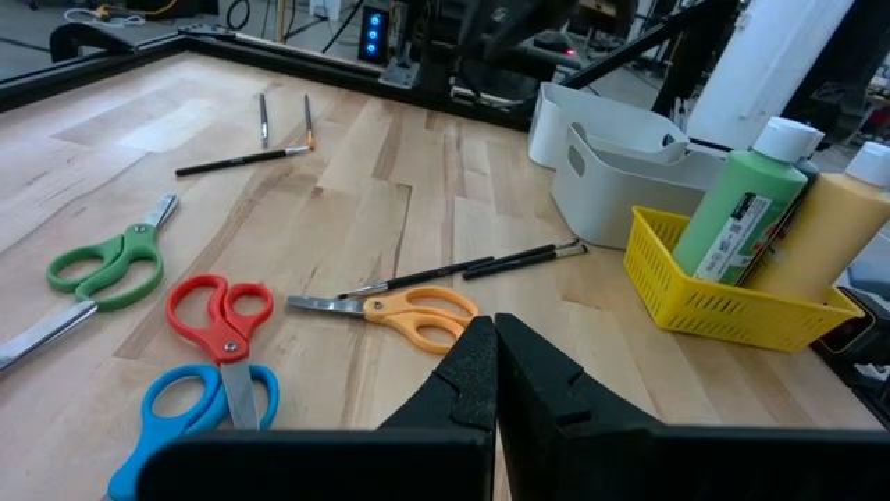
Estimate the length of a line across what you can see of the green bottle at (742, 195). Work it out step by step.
Physical span ~ 4.7 cm
Endpoints: (718, 179), (779, 220)
Apparent span = sqrt((779 - 718)**2 + (220 - 179)**2) = 73 px
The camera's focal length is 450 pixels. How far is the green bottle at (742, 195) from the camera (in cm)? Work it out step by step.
Distance from the camera = focal length * physical span / apparent span = 450 * 4.7 / 73 = 29.0 cm
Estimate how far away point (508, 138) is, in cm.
67.0
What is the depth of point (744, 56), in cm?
323.3
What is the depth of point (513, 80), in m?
1.088
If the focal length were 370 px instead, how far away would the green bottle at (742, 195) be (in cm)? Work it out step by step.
Distance from the camera = focal length * physical span / apparent span = 370 * 4.7 / 73 = 23.8 cm
